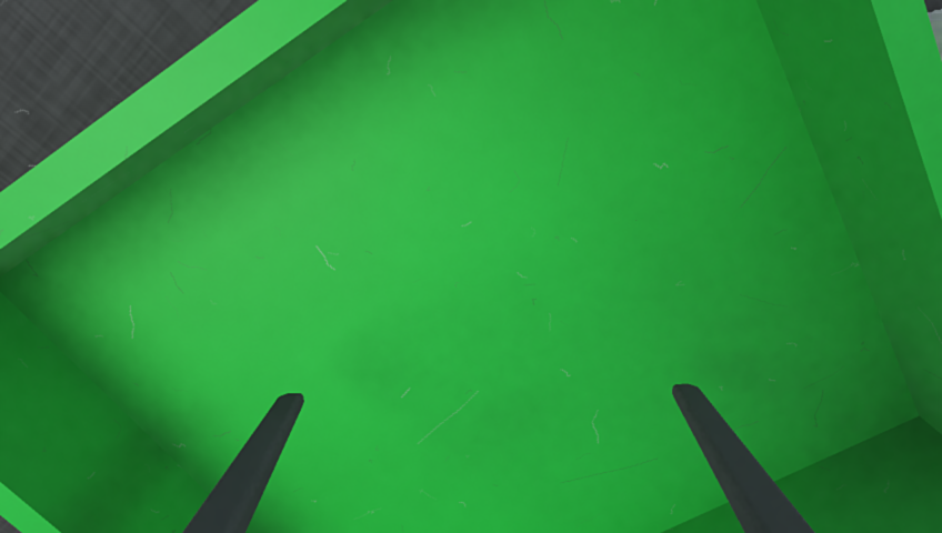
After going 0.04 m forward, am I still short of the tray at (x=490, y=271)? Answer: No
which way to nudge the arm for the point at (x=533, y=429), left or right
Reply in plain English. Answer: Relative to the end effector, the point at (x=533, y=429) falls on the right.
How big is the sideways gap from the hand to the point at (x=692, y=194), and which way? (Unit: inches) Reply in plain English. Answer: The lateral shift required before the jaws line up with the point at (x=692, y=194) is 2.0 in right.
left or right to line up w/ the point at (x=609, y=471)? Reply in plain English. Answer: Relative to the end effector, the point at (x=609, y=471) falls on the right.
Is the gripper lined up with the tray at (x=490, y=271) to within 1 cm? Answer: No
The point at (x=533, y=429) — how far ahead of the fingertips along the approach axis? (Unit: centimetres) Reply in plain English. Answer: Along where the gripper points, the separation between its tips and the point at (x=533, y=429) is 2.2 cm.
